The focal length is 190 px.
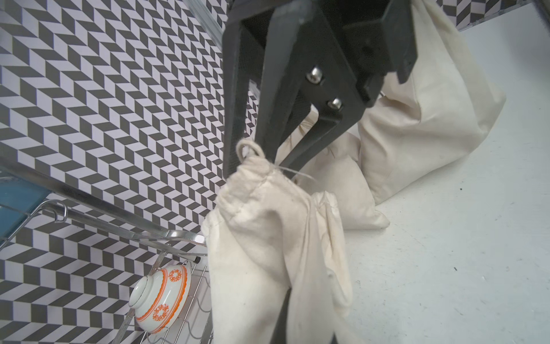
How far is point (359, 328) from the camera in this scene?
0.237 metres

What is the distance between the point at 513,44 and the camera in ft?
1.066

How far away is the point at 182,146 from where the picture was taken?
542 mm

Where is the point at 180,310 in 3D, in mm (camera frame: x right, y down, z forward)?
(-205, 236, 371)

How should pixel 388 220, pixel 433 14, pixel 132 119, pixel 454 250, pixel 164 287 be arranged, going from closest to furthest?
pixel 433 14, pixel 454 250, pixel 388 220, pixel 164 287, pixel 132 119

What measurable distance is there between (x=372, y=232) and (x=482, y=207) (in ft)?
0.420

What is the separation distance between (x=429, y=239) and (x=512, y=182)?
0.111 metres

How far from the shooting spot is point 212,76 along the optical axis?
0.604 metres

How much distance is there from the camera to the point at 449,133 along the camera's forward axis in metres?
0.212

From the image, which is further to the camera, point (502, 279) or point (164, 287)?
point (164, 287)

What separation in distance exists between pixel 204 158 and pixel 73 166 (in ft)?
0.892

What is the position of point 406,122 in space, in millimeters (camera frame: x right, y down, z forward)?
(131, -59, 210)

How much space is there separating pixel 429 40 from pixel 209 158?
562 mm

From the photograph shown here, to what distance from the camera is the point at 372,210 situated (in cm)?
26.1

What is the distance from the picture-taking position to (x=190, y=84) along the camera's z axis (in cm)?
55.6

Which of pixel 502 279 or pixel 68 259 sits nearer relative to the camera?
pixel 502 279

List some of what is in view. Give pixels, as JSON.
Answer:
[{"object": "drawstring", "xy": [250, 145]}, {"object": "bag", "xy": [261, 226]}]

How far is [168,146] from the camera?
51.6cm
